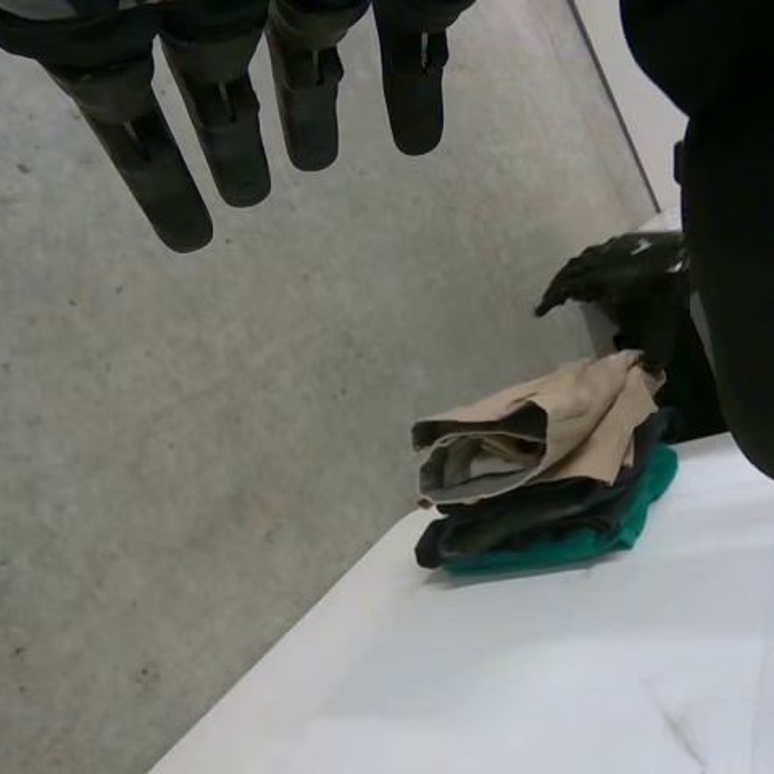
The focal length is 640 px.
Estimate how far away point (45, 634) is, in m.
0.568
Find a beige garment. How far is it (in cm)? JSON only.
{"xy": [502, 442], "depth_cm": 57.8}
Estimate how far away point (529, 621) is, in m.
0.525
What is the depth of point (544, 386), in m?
0.587
